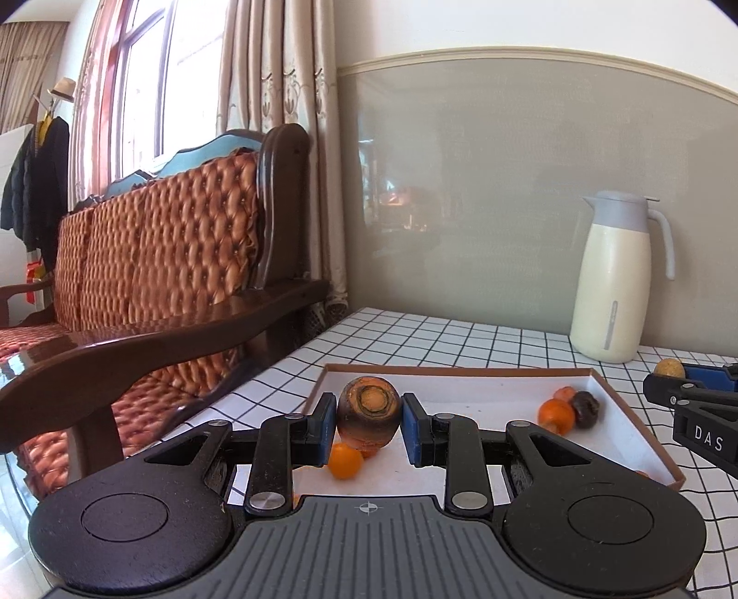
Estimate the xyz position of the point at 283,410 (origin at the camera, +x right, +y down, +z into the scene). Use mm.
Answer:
(-98, 106, 380)

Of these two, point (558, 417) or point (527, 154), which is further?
point (527, 154)

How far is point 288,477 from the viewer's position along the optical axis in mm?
70

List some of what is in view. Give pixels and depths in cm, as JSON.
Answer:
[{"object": "dark fruit", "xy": [585, 407], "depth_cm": 30.8}, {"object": "shallow box", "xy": [461, 374], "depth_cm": 37.6}, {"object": "small orange", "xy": [344, 460], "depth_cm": 27.2}, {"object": "carrot stub", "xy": [369, 412], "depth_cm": 13.1}, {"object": "checked desk", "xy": [415, 336], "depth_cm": 58.9}]

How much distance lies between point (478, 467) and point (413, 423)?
0.04 meters

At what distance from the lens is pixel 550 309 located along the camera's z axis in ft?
2.00

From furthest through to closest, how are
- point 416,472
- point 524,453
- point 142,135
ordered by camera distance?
point 142,135 → point 416,472 → point 524,453

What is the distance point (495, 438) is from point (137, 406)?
0.76 metres

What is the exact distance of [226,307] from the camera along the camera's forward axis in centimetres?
52.8

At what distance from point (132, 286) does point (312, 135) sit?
0.64 meters

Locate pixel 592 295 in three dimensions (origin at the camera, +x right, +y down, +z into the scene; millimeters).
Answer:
(349, -36, 458)

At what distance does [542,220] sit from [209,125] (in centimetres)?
109.6

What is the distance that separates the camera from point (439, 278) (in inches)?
27.41

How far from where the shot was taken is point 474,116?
565mm

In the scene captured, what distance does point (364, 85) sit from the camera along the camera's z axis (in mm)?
632

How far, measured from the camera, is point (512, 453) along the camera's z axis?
3.36 inches

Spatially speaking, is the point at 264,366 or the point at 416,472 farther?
the point at 264,366

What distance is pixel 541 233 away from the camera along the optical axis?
1.904ft
